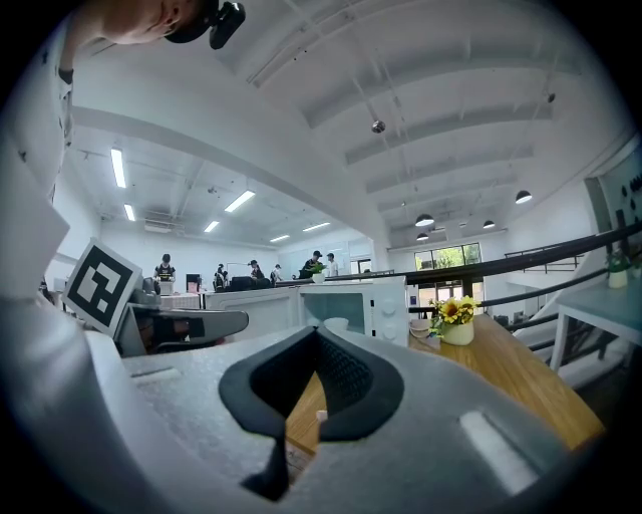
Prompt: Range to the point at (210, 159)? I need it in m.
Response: 1.14 m.

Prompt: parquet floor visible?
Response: No.

